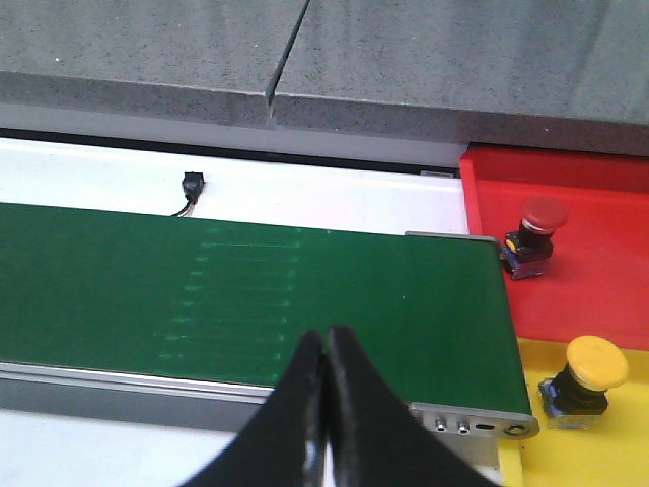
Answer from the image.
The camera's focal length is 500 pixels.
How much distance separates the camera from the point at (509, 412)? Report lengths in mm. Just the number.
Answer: 314
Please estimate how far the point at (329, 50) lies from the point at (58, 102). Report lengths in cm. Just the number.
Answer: 31.6
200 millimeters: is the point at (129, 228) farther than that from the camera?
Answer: yes
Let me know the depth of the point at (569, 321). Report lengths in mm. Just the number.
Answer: 443
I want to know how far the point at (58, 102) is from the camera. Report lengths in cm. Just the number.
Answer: 56.7
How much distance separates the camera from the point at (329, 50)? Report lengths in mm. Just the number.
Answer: 602
